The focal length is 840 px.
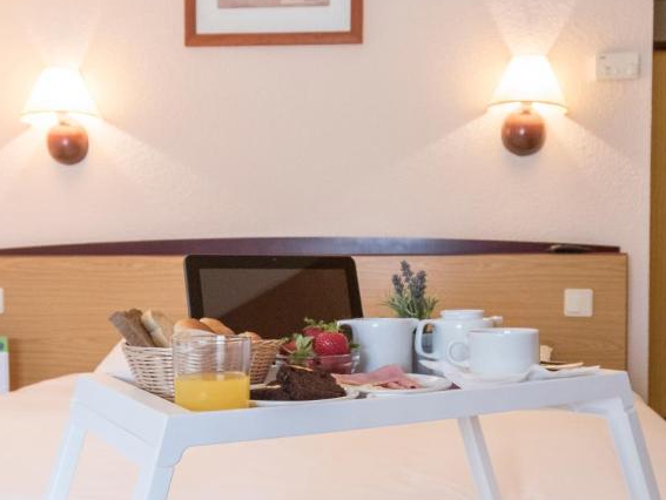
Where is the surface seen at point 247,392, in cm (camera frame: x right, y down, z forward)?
(-8, 13, 75)

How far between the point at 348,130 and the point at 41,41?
1100 millimetres

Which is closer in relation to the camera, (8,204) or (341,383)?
(341,383)

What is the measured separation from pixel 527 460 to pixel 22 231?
2.01m

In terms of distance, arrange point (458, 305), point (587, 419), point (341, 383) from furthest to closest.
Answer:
point (458, 305) > point (587, 419) > point (341, 383)

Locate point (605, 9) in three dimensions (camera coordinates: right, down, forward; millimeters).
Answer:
(853, -752, 2710)

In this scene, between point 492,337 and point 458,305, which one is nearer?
point 492,337

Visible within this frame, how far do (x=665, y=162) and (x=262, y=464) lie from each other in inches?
94.6

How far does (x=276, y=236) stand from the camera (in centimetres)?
277

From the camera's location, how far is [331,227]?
2775mm

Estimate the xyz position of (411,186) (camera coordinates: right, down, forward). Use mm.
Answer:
(255, -207, 2759)

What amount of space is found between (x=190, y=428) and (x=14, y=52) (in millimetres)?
2538

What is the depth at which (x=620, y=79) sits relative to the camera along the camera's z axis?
106 inches

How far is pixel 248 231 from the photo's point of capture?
2788 mm

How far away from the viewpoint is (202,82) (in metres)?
2.81

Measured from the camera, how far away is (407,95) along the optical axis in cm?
276

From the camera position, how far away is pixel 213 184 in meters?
2.81

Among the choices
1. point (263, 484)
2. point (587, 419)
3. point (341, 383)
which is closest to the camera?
point (341, 383)

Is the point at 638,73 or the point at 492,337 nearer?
the point at 492,337

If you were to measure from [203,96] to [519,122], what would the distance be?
1032mm

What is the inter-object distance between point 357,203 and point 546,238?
617mm

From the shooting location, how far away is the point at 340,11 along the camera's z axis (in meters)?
2.78

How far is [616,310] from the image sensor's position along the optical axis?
2.60m
